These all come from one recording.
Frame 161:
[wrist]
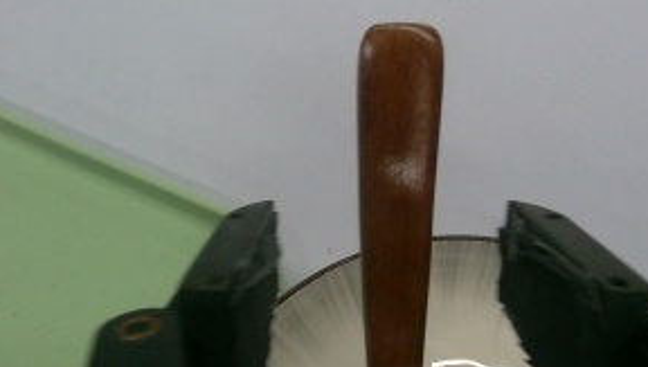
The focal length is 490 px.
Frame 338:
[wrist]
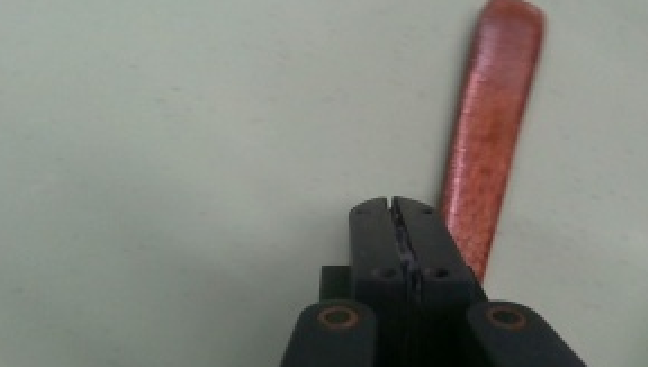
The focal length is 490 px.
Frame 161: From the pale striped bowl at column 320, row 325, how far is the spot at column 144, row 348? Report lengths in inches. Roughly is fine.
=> 4 in
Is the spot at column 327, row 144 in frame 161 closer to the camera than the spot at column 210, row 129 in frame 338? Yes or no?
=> No
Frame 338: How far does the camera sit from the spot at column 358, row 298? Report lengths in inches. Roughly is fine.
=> 3 in
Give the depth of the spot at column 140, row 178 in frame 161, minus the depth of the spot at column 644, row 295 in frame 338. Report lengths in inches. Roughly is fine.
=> 4 in
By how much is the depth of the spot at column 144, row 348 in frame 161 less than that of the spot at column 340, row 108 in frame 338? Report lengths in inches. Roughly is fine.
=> 2 in
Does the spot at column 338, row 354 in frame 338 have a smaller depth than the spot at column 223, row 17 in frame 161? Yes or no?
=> Yes
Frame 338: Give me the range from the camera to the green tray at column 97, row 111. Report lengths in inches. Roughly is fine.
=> 5 in
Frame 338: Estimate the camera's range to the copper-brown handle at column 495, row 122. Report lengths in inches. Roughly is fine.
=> 5 in
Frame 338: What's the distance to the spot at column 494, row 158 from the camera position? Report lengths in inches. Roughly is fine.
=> 5 in
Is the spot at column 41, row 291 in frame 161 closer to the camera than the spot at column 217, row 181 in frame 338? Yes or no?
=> No
